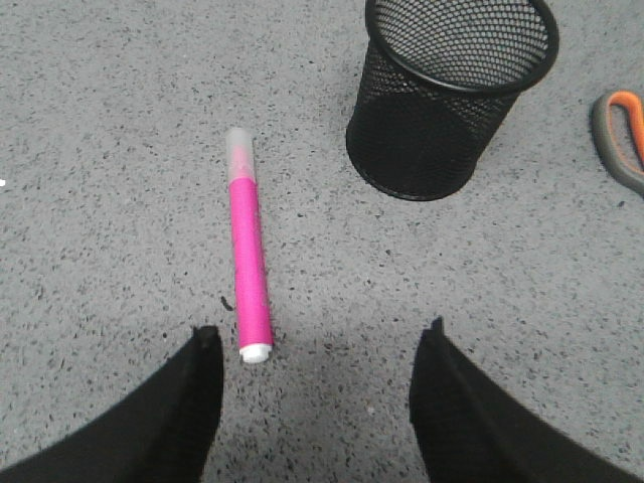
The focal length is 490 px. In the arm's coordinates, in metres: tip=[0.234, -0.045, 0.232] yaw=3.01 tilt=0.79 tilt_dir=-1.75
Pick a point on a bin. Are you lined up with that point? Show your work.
Bin: pixel (449, 90)
Going straight down, the gripper lands at: (295, 405)
Offset right in the image ≈ 0.054 m
Offset up in the image ≈ 0.118 m
Image right, in the arm's axes = (cos(yaw), sin(yaw)) = (cos(3.01), sin(3.01)) = (-0.991, 0.131)
Image up, in the arm's axes = (-sin(yaw), cos(yaw)) = (-0.131, -0.991)
Move = offset right × image right + offset up × image up = 0.054 × (-0.991, 0.131) + 0.118 × (-0.131, -0.991) = (-0.069, -0.110) m
Goal = tip + move = (0.234, -0.045) + (-0.069, -0.110) = (0.165, -0.155) m
Length of the move = √((-0.069)² + (-0.110)²) = 0.130 m
Lined up (within 0.02 m)? 0.130 ≥ 0.02, so no
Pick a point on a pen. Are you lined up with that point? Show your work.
Pen: pixel (248, 259)
Going straight down, the gripper lands at: (295, 405)
Offset right in the image ≈ -0.027 m
Offset up in the image ≈ 0.067 m
Image right, in the arm's axes = (cos(yaw), sin(yaw)) = (cos(3.01), sin(3.01)) = (-0.991, 0.131)
Image up, in the arm's axes = (-sin(yaw), cos(yaw)) = (-0.131, -0.991)
Move = offset right × image right + offset up × image up = -0.027 × (-0.991, 0.131) + 0.067 × (-0.131, -0.991) = (0.018, -0.070) m
Goal = tip + move = (0.234, -0.045) + (0.018, -0.070) = (0.252, -0.115) m
Length of the move = √(0.018² + (-0.070)²) = 0.072 m
Lined up (within 0.02 m)? 0.072 ≥ 0.02, so no
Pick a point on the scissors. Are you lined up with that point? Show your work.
Scissors: pixel (622, 130)
Going straight down, the gripper lands at: (295, 405)
Offset right in the image ≈ 0.203 m
Offset up in the image ≈ 0.174 m
Image right, in the arm's axes = (cos(yaw), sin(yaw)) = (cos(3.01), sin(3.01)) = (-0.991, 0.131)
Image up, in the arm's axes = (-sin(yaw), cos(yaw)) = (-0.131, -0.991)
Move = offset right × image right + offset up × image up = 0.203 × (-0.991, 0.131) + 0.174 × (-0.131, -0.991) = (-0.224, -0.146) m
Goal = tip + move = (0.234, -0.045) + (-0.224, -0.146) = (0.010, -0.191) m
Length of the move = √((-0.224)² + (-0.146)²) = 0.267 m
Lined up (within 0.02 m)? 0.267 ≥ 0.02, so no
